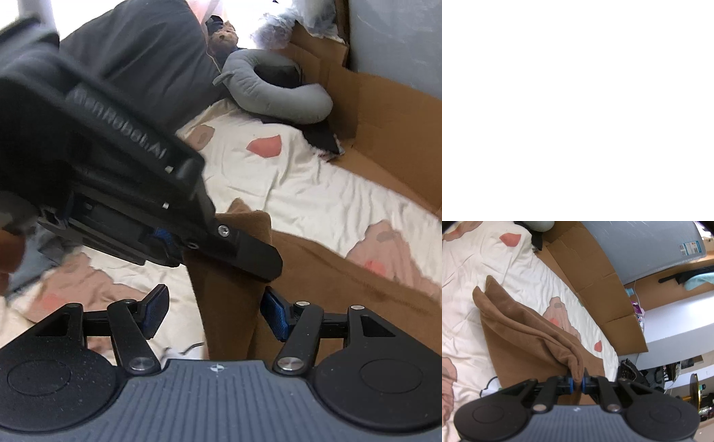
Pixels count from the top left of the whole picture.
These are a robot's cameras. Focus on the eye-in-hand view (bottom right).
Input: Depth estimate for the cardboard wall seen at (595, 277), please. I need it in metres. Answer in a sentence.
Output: Measured from the camera, the cardboard wall seen at (595, 277) is 0.523 m away.
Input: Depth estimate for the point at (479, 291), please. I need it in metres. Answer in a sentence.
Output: Measured from the camera, the point at (479, 291) is 0.160 m away.
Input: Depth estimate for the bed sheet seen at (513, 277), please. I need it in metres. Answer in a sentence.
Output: Measured from the camera, the bed sheet seen at (513, 277) is 0.292 m away.
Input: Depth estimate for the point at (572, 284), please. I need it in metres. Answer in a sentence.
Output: Measured from the camera, the point at (572, 284) is 0.574 m away.
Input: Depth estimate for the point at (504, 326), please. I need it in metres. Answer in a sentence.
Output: Measured from the camera, the point at (504, 326) is 0.158 m away.
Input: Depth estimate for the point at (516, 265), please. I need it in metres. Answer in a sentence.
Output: Measured from the camera, the point at (516, 265) is 0.303 m away.
